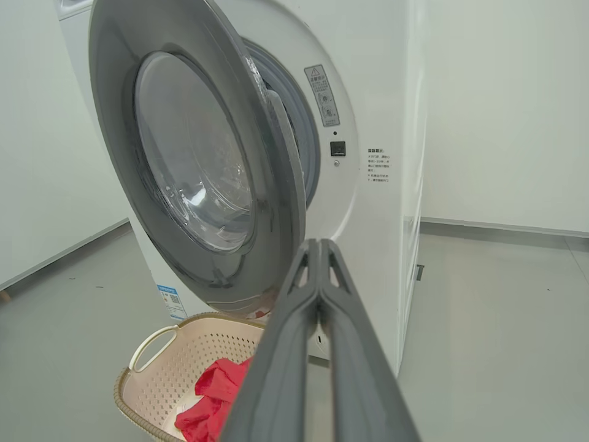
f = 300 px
### I want to know how far the point at [531, 280] is from the camera. Tell me briefly.
Depth: 0.82 m.

### I want to know how far the point at [86, 178] is from the camera. Tell me briefly.
Depth: 1.27 m.

### I want to know how far the point at [286, 231] is from the camera. Tell me briefly.
Depth: 0.30 m.

### I want to know how far the point at [390, 82] is from the camera. Tell me briefly.
Depth: 0.35 m.

### I want to know how far the point at [581, 147] is from the camera. Tell me briefly.
Depth: 0.81 m.

### I want to know how far the point at [20, 102] is from the camera. Tell me briefly.
Depth: 1.04 m.

### So how far away from us is the point at [326, 34] in this picture? Tell me briefly.
It's roughly 0.36 m from the lens.

### Please compute the straight-line distance between the point at [390, 82] and the point at [531, 280]. Tell me briefly.
Just about 0.80 m.

